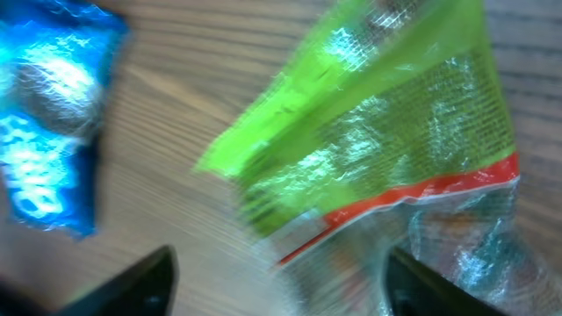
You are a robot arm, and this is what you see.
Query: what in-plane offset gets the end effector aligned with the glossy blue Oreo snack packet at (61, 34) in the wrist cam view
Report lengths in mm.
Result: 116 millimetres to the left / 68 millimetres up.
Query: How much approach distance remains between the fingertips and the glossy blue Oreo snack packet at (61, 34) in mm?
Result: Approx. 91 millimetres.
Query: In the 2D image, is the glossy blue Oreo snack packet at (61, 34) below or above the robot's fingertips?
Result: Above.
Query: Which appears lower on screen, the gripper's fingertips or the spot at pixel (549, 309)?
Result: The spot at pixel (549, 309).
